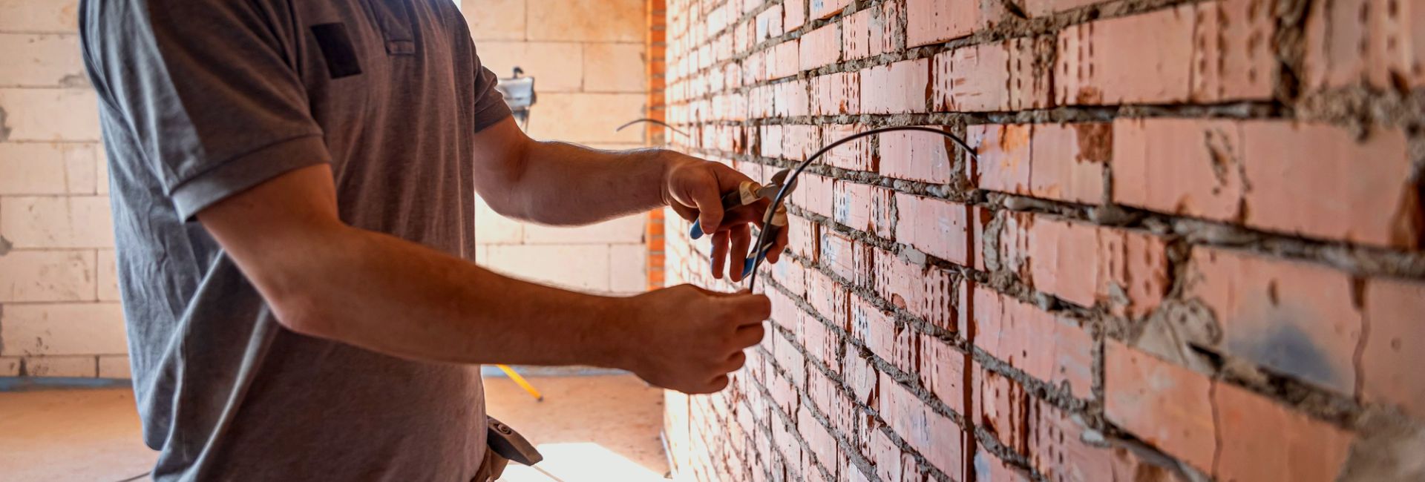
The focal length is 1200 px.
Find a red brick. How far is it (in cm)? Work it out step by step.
Location: (1282, 313)
Edges: (1192, 260), (1354, 356)
Span in the image = sqrt((1354 - 1192)^2 + (356 - 260)^2) = 188 px
Real span: about 17.0 cm
Depth = focal length * real span / span in the image = 1200 * 17.0 / 188 = 108.5 cm
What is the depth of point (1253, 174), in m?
1.098
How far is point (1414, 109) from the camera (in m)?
0.964
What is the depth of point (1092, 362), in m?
1.328
